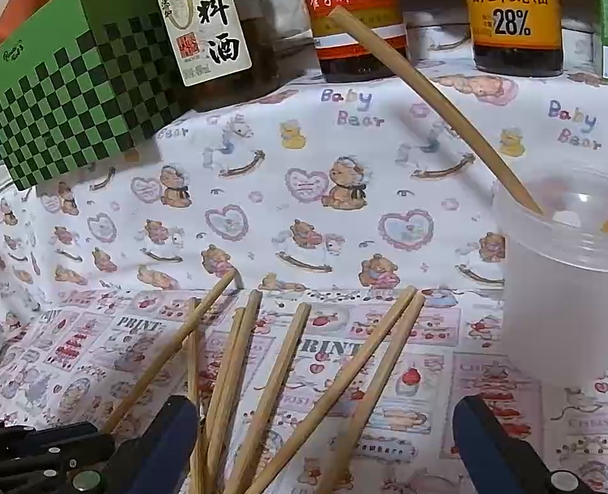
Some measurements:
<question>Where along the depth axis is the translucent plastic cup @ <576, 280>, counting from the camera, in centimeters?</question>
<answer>13cm</answer>
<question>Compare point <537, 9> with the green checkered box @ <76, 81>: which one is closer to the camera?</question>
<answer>point <537, 9></answer>
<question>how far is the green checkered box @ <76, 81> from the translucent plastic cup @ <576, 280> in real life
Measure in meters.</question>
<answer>0.31m</answer>
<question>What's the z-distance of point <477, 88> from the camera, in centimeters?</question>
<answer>19cm</answer>
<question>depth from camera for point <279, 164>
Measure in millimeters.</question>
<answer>252mm</answer>
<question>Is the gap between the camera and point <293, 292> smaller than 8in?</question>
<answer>no</answer>
